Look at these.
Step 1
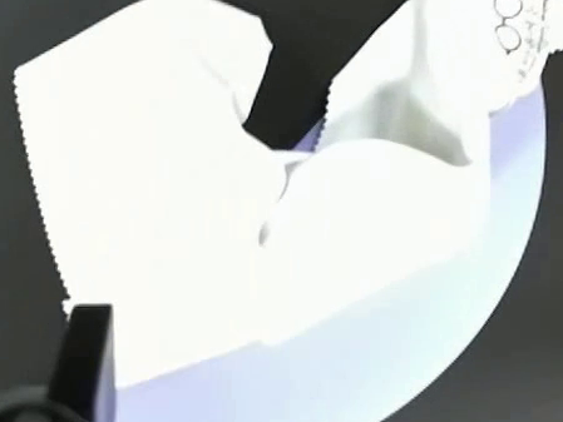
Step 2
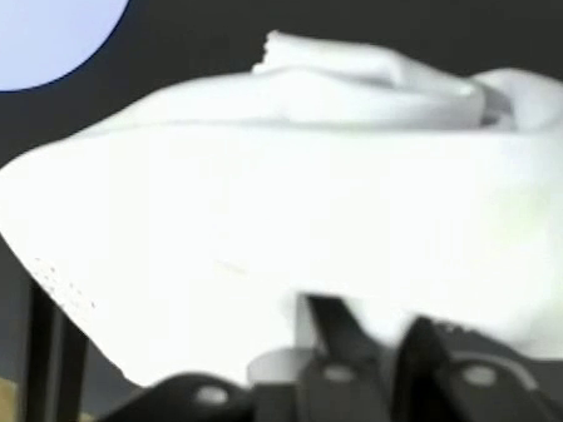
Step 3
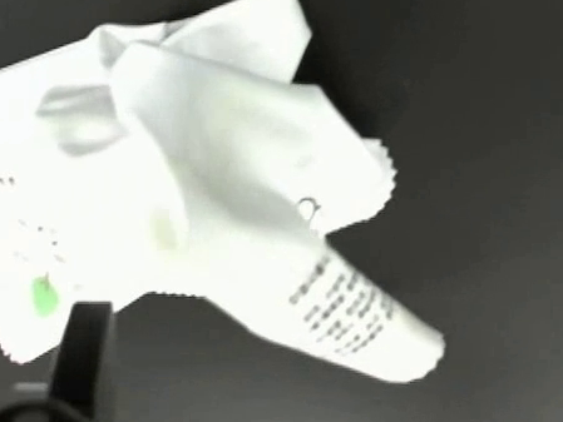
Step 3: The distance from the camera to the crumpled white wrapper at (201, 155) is 0.20 m.
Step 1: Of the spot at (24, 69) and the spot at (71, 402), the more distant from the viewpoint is the spot at (24, 69).
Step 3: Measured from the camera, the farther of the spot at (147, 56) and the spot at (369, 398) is the spot at (369, 398).
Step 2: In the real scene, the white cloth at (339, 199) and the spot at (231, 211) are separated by 0.02 m, point to point.
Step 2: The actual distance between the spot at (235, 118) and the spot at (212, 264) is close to 0.03 m.
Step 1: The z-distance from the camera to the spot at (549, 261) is 0.39 m.
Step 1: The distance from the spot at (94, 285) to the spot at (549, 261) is 0.19 m.
